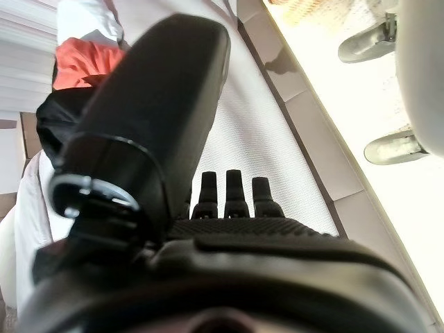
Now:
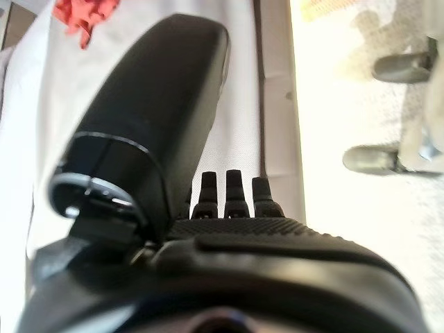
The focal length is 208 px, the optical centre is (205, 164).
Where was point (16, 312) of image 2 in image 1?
out of view
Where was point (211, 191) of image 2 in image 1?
on the gripper
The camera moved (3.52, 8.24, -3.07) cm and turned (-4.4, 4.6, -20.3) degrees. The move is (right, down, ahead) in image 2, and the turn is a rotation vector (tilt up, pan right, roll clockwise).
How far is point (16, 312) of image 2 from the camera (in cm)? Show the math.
In image 1: out of view, so can't triangulate
Estimated depth ≈ 45.4 cm
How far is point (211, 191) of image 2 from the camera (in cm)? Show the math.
In image 1: it moves with the camera, so can't triangulate
Estimated depth ≈ 14.3 cm
